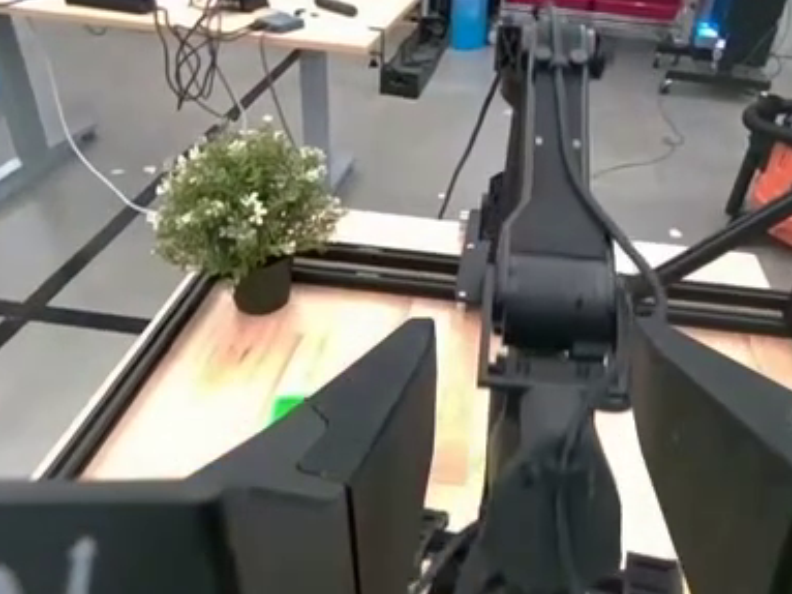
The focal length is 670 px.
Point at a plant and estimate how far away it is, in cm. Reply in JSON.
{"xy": [251, 208], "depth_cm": 67.3}
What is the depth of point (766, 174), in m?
2.66
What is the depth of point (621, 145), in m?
3.48
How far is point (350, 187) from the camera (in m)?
2.84
